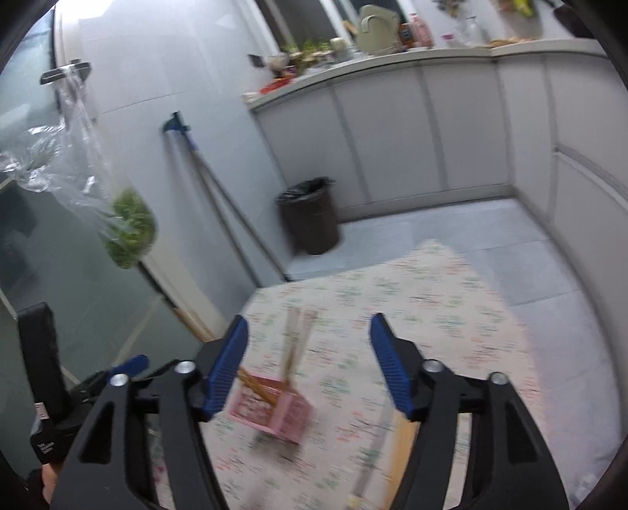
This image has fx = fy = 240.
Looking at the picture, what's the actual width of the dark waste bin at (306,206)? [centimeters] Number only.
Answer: 23.5
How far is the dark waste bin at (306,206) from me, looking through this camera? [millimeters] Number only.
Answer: 1008
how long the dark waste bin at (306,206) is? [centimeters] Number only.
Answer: 36.6
